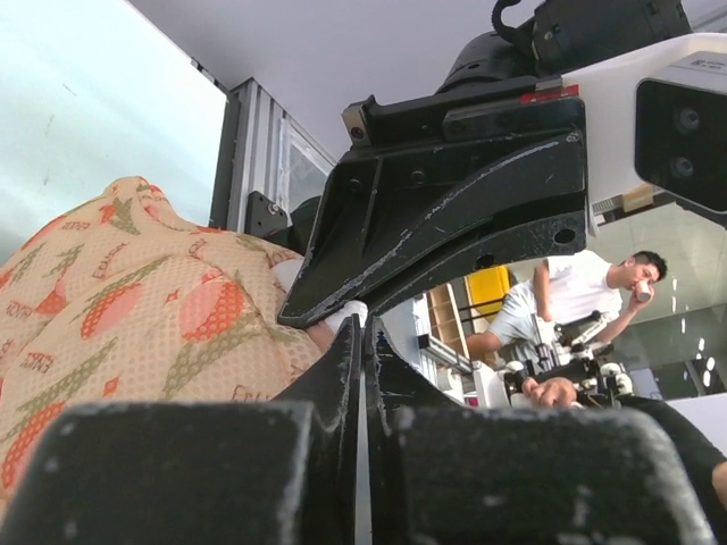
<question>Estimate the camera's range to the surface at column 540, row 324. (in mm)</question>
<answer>2400 millimetres</answer>
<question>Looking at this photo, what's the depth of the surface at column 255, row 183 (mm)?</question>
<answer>601 millimetres</answer>
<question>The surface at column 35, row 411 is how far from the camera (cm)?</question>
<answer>14.2 centimetres</answer>
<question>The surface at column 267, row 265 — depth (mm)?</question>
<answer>186 millimetres</answer>
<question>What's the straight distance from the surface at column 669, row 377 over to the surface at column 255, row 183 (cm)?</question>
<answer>398.5 centimetres</answer>
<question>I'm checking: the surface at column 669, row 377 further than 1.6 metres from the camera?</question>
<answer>Yes</answer>
